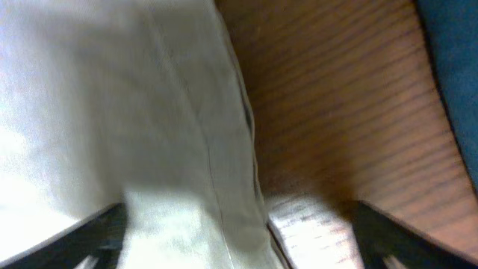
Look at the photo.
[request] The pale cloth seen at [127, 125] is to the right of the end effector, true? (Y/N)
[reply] N
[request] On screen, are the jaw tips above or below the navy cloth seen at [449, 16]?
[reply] below
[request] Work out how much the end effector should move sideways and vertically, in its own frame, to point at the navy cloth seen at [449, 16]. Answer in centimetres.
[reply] right by 6.3 centimetres, up by 7.3 centimetres
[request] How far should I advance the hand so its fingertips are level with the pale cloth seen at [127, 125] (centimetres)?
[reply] 1.1 centimetres
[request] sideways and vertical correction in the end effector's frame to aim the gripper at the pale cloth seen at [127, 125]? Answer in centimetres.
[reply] left by 4.1 centimetres, up by 3.6 centimetres
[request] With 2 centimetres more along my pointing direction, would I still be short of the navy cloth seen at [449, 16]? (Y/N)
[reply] N
